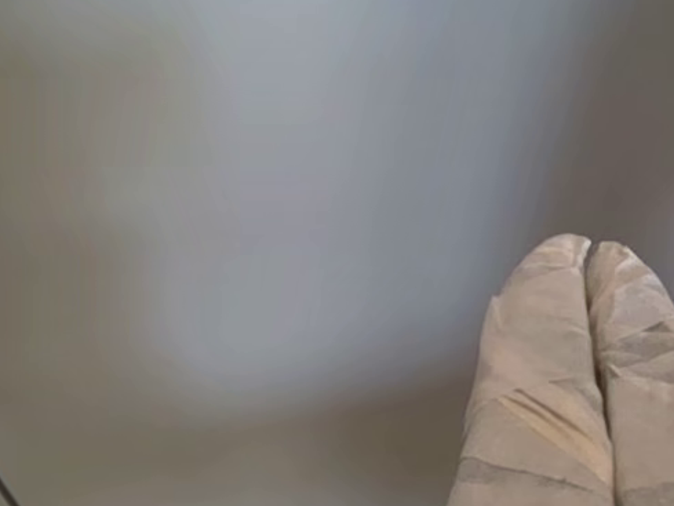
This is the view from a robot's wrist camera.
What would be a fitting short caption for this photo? Wrapped gripper fingers against a blurry background
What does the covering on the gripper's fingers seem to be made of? Pale tape
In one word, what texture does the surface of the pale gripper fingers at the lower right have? Wrinkled
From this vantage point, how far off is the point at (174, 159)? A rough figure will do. 45 cm
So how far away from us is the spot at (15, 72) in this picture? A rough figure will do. 41 cm
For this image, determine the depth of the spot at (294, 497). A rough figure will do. 63 cm
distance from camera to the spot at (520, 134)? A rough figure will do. 47 cm
